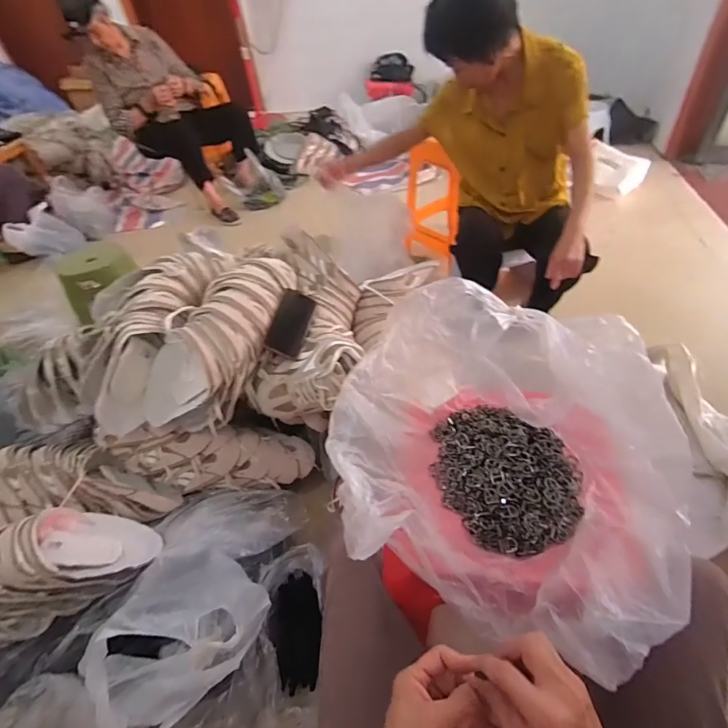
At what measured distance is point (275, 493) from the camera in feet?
3.266

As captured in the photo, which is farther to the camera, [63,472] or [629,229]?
[629,229]

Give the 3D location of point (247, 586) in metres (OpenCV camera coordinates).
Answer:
(-0.200, 0.386, 0.714)

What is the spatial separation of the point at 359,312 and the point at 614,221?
181.4 centimetres

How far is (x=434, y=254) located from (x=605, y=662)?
5.428 feet

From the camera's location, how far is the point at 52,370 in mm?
984

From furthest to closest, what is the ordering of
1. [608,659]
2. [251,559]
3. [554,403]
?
[251,559]
[554,403]
[608,659]

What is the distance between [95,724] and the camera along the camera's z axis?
0.601 meters

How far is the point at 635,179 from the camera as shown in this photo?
206.6 centimetres

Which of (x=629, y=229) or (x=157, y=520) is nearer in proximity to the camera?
(x=157, y=520)

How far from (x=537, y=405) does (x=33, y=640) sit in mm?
942

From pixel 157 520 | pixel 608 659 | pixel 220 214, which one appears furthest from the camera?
pixel 220 214

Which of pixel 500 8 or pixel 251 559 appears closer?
pixel 251 559

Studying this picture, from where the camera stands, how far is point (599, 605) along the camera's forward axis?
0.378 metres

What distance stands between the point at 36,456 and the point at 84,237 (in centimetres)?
182.2

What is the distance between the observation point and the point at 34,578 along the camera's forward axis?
73.2cm

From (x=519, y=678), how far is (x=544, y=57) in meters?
1.297

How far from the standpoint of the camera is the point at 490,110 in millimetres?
1225

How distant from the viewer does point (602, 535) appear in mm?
442

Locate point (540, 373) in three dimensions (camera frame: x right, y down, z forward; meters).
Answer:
(0.234, 0.014, 0.541)

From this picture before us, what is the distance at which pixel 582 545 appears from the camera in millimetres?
428

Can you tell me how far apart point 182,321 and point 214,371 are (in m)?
0.175

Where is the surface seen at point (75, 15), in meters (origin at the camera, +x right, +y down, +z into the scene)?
(-1.310, -1.583, 2.145)
